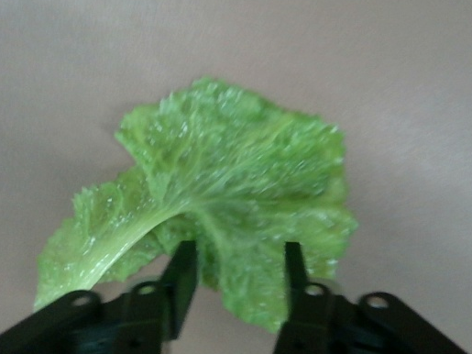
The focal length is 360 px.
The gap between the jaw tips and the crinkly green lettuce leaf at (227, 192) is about 4 cm.
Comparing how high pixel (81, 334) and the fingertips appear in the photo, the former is lower.
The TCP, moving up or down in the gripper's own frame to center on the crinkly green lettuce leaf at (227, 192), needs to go 4 cm up.
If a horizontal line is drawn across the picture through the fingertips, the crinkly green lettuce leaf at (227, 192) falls above it.
